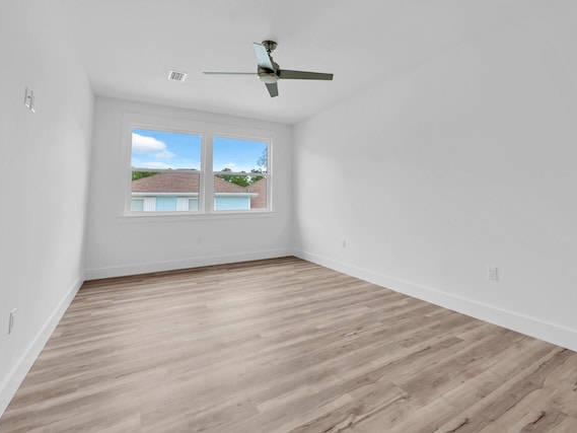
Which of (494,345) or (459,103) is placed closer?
(494,345)

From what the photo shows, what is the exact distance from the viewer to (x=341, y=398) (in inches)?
59.6

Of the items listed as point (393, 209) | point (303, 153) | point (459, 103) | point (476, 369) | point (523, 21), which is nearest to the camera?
point (476, 369)

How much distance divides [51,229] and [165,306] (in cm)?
123

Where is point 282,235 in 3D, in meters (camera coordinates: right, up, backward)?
(-0.11, -0.38, -5.50)

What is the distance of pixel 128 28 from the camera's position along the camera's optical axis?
256cm

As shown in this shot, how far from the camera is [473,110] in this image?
8.41ft

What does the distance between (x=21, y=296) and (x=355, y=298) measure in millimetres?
2759

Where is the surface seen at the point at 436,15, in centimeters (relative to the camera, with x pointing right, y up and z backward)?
(123, 166, -223)

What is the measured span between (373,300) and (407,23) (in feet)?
8.83

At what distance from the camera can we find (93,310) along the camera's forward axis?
2860 mm

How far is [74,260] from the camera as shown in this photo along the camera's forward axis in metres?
3.28

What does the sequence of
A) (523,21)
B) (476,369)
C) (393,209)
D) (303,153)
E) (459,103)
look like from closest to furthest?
1. (476,369)
2. (523,21)
3. (459,103)
4. (393,209)
5. (303,153)

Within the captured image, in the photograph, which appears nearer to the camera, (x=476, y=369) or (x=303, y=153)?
(x=476, y=369)

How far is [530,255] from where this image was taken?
2175 mm

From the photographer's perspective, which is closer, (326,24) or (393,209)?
(326,24)

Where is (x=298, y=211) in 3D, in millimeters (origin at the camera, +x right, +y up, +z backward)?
(211, 97, -5371)

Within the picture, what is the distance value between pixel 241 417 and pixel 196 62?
10.9 ft

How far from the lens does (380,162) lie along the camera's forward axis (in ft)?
11.8

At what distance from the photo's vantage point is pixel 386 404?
1.46 metres

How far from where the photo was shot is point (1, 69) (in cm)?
138

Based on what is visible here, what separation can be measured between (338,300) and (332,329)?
718 millimetres

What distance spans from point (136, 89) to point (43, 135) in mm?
2266
